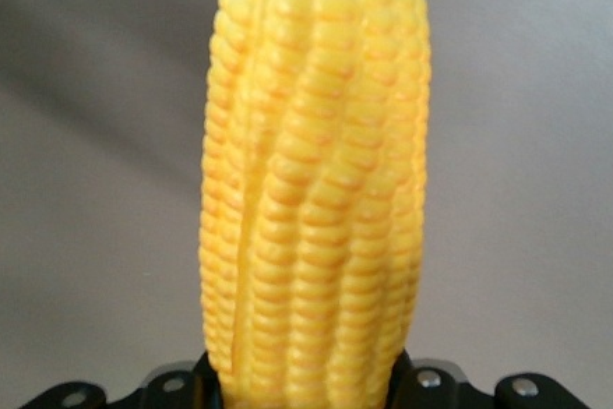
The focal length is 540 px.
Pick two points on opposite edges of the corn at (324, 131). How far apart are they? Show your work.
Real span ~ 4.2 cm
Edges: (205, 127), (424, 136)
Apparent span = sqrt((424 - 205)**2 + (136 - 127)**2) = 219 px
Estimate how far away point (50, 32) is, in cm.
32.5
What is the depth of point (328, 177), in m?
0.10
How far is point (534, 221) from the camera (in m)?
0.33
